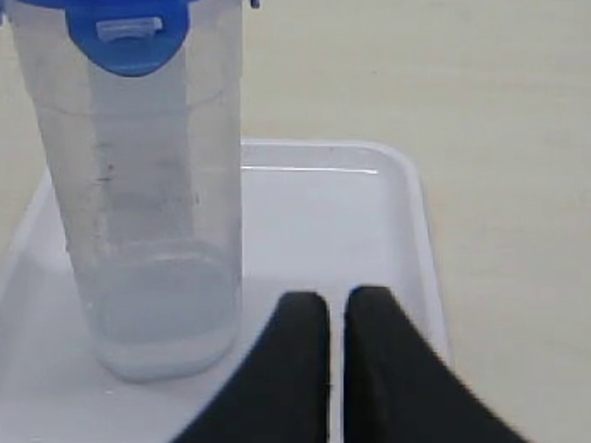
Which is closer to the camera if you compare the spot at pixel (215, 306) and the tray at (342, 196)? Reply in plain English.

In the depth comparison of the spot at pixel (215, 306) and the tray at (342, 196), the closer one is the spot at pixel (215, 306).

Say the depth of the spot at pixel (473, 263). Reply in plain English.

From the look of it, the spot at pixel (473, 263) is 16.3 inches from the camera.

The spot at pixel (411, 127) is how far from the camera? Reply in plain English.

From the lens, the spot at pixel (411, 127) is about 19.9 inches away.

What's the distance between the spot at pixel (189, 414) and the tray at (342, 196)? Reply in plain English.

The Euclidean distance from the spot at pixel (189, 414) to the tray at (342, 196) measures 6.1 inches.

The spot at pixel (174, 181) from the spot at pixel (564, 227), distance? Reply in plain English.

As the crow flies, the spot at pixel (174, 181) to the spot at pixel (564, 227) is 9.0 inches.

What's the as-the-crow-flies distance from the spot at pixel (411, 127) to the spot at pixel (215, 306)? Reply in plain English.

In the real scene, the spot at pixel (411, 127) and the spot at pixel (215, 306) are separated by 8.2 inches, point to point.

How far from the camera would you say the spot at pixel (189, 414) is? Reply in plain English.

The spot at pixel (189, 414) is at a depth of 13.7 inches.

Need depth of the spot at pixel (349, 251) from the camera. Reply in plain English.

The range from the camera to the spot at pixel (349, 251) is 16.6 inches.

